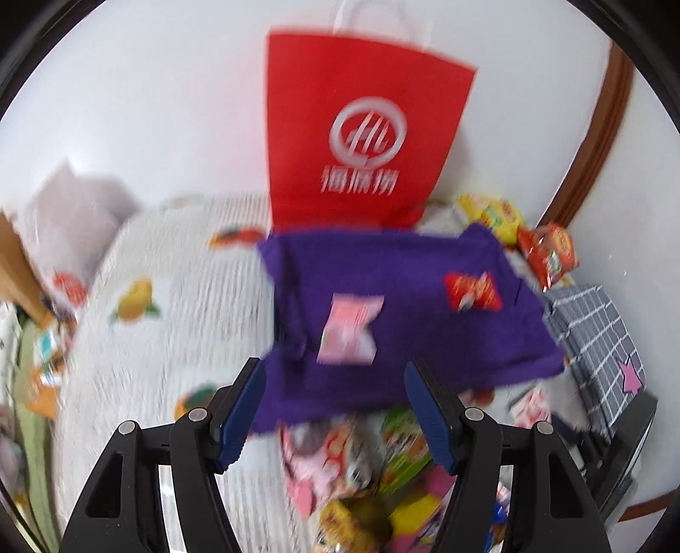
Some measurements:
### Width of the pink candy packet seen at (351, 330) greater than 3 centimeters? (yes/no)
Yes.

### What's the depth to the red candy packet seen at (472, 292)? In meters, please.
Estimated at 0.295 meters.

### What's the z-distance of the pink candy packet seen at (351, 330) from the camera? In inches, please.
About 9.5 inches from the camera.

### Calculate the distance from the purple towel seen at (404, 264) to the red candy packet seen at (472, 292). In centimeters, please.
9.7 centimeters or so.

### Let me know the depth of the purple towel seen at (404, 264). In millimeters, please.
Depth: 333 millimeters.

